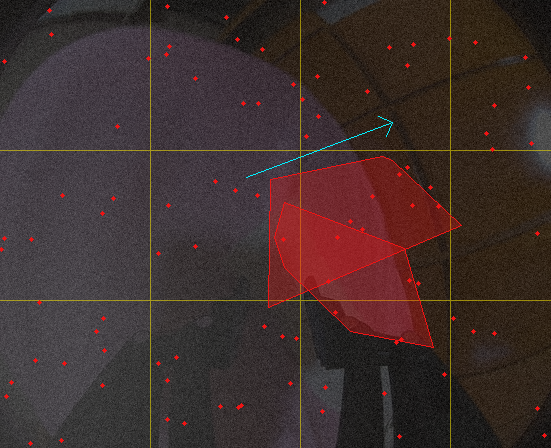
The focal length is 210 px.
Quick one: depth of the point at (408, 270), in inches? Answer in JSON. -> {"answer_in": 17.7}
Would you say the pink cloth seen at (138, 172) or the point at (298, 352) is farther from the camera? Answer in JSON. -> {"answer": "point at (298, 352)"}
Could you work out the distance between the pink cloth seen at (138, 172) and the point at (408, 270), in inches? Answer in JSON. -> {"answer_in": 22.0}
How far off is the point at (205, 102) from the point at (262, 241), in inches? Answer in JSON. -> {"answer_in": 4.6}
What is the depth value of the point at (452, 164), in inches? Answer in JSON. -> {"answer_in": 13.5}
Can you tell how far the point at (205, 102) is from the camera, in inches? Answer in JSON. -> {"answer_in": 5.4}
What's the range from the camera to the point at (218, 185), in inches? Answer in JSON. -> {"answer_in": 5.3}
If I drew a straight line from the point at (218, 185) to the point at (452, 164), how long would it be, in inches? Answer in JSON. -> {"answer_in": 19.9}
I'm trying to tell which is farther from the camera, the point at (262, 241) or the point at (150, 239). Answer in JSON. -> {"answer": "point at (262, 241)"}
